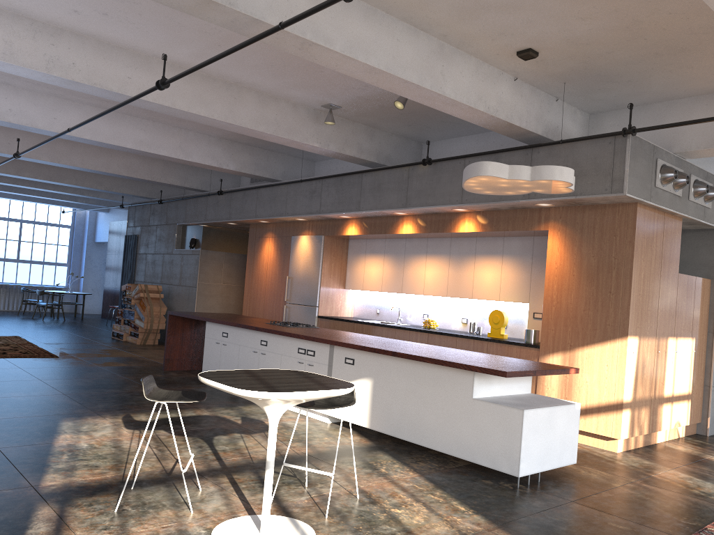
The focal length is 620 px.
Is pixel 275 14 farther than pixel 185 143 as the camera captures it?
No

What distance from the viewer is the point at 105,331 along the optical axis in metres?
15.5

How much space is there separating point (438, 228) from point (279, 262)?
4050mm

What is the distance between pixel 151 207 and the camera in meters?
15.2

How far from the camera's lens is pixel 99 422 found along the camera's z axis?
620cm

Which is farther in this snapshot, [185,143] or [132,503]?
[185,143]

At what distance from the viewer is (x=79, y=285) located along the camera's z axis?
845 inches

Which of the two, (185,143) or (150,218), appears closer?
(185,143)

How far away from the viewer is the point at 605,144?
6.44 metres

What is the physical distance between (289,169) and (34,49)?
18.8 ft

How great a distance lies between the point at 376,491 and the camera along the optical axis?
4.74m

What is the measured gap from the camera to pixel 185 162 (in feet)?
34.4

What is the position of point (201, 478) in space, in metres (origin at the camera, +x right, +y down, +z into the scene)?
(-1.39, 1.51, 4.72)

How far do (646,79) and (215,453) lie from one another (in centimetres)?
565

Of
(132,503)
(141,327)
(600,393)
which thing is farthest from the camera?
(141,327)

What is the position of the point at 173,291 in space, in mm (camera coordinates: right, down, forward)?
(-4739, 238, 13933)

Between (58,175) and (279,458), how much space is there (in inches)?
458

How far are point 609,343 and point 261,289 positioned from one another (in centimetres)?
726

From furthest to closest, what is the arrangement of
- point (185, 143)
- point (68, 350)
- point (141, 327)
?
point (141, 327)
point (68, 350)
point (185, 143)

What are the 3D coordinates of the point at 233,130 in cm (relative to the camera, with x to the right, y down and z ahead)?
(-193, -195, 799)

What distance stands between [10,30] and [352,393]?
4950 mm

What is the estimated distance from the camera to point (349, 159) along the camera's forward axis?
9.17 metres

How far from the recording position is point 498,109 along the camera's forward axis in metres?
6.52
